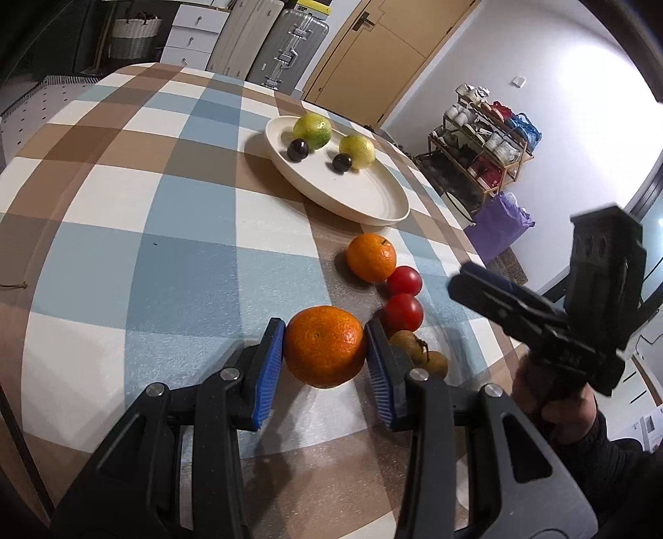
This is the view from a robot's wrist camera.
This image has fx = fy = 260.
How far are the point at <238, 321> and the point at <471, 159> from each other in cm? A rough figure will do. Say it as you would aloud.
two hundred seventeen centimetres
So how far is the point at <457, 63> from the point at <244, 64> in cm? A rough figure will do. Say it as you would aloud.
two hundred forty-nine centimetres
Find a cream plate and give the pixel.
<373, 203>
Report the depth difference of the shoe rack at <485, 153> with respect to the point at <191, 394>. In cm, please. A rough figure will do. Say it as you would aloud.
one hundred forty-seven centimetres
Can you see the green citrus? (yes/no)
yes
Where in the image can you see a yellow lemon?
<357, 151>
